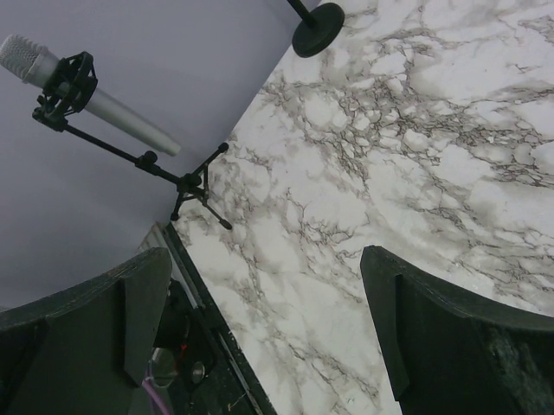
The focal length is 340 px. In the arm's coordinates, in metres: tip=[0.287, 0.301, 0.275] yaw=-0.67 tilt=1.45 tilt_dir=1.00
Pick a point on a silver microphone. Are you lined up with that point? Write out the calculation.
Silver microphone: pixel (28, 60)
Spot straight below the gripper: (442, 336)
Gap right in the image ~ -0.270 m
Gap up in the image ~ 0.277 m
Image right, in the arm's axes = (cos(yaw), sin(yaw)) = (cos(-0.67), sin(-0.67)) = (0.784, -0.621)
Image up, in the arm's axes = (-sin(yaw), cos(yaw)) = (0.621, 0.784)
Move = gap right * image right + gap up * image up = -0.270 * (0.784, -0.621) + 0.277 * (0.621, 0.784) = (-0.040, 0.385) m
Target = tip + move = (0.287, 0.301) + (-0.040, 0.385) = (0.247, 0.686) m
Distance to move = sqrt((-0.040)**2 + 0.385**2) = 0.387 m
Lined up (within 0.02 m)? 0.387 >= 0.02, so no
